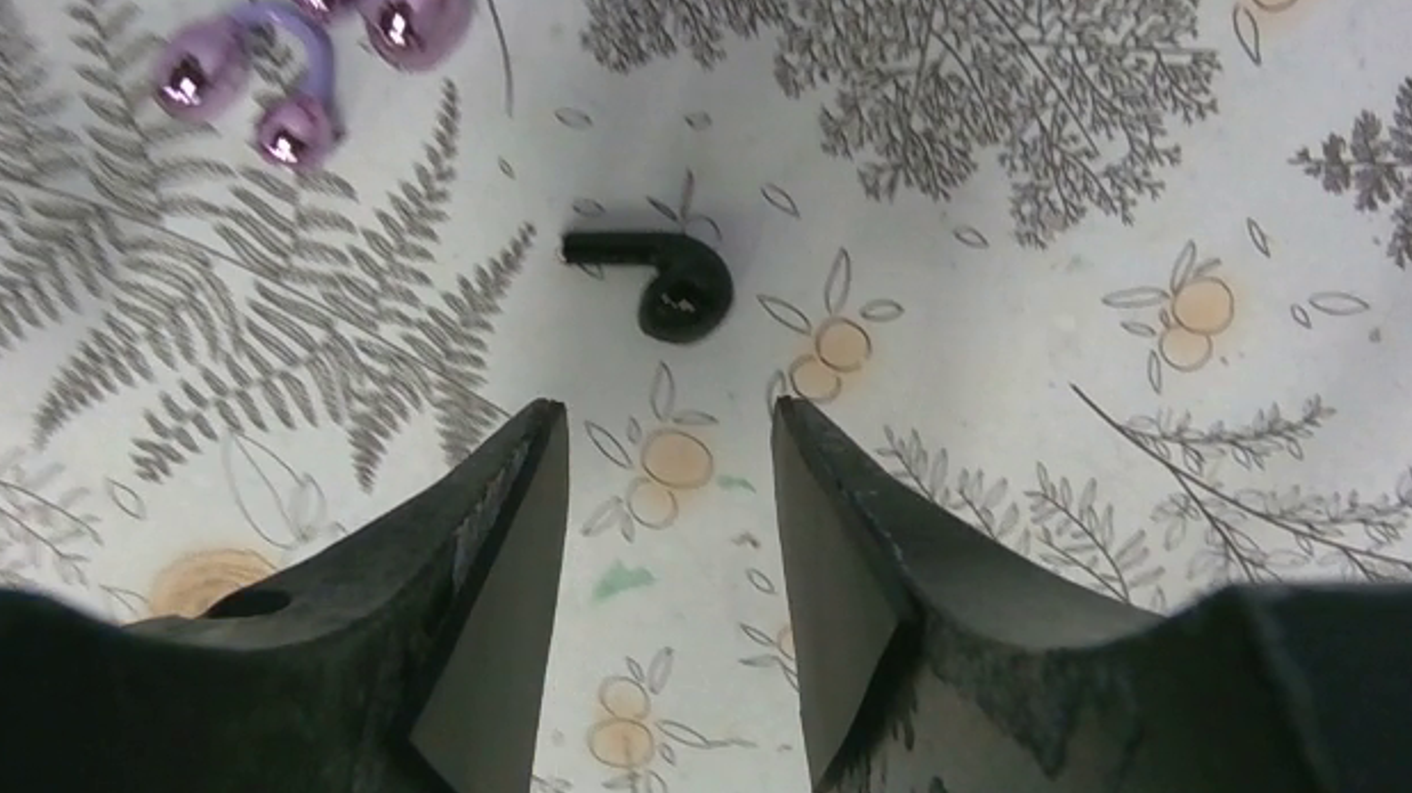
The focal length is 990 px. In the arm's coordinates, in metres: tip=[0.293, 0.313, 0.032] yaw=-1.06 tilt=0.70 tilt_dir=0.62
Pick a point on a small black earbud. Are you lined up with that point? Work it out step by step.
Small black earbud: pixel (675, 286)
Where the gripper would land if it went straight down: (686, 373)
Error right in the picture ≈ -0.002 m
Error up in the picture ≈ 0.016 m
Picture right, in the arm's axes = (cos(yaw), sin(yaw)) = (cos(-1.06), sin(-1.06)) = (0.489, -0.872)
Picture up, in the arm's axes = (-sin(yaw), cos(yaw)) = (0.872, 0.489)
Move = error right × picture right + error up × picture up = -0.002 × (0.489, -0.872) + 0.016 × (0.872, 0.489) = (0.013, 0.010) m
Target = tip + move = (0.293, 0.313) + (0.013, 0.010) = (0.306, 0.323) m
Length of the move = √(0.013² + 0.010²) = 0.016 m
Lined up (within 0.02 m)? 0.016 < 0.02, so yes
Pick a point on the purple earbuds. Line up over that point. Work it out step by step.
Purple earbuds: pixel (318, 53)
Where the gripper would land if it went straight down: (686, 373)
Error right in the picture ≈ -0.062 m
Error up in the picture ≈ 0.057 m
Picture right, in the arm's axes = (cos(yaw), sin(yaw)) = (cos(-1.06), sin(-1.06)) = (0.489, -0.872)
Picture up, in the arm's axes = (-sin(yaw), cos(yaw)) = (0.872, 0.489)
Move = error right × picture right + error up × picture up = -0.062 × (0.489, -0.872) + 0.057 × (0.872, 0.489) = (0.019, 0.082) m
Target = tip + move = (0.293, 0.313) + (0.019, 0.082) = (0.312, 0.395) m
Length of the move = √(0.019² + 0.082²) = 0.084 m
Lined up before moving (within 0.02 m)? 0.084 ≥ 0.02, so no
